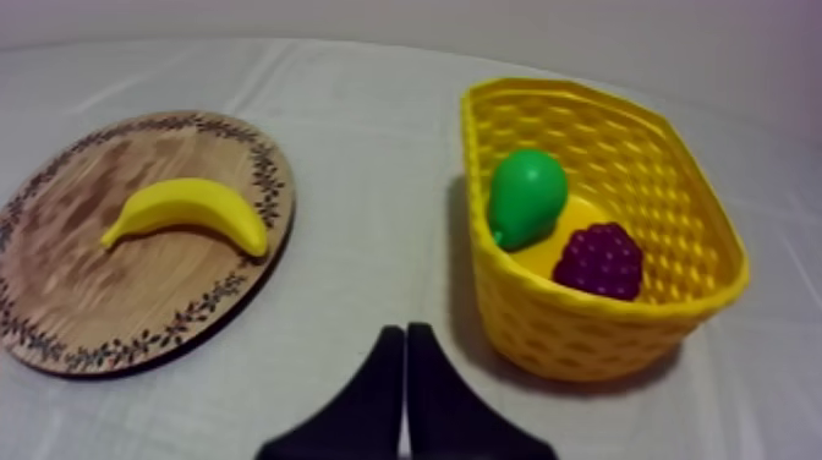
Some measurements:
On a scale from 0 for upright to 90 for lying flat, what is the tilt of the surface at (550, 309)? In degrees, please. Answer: 8 deg.
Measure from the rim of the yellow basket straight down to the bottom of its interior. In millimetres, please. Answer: 101 millimeters.
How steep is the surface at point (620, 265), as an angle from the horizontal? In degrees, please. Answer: 6 deg.
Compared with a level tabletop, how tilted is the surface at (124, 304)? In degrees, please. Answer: 9 deg.
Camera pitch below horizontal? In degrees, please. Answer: 46 deg.
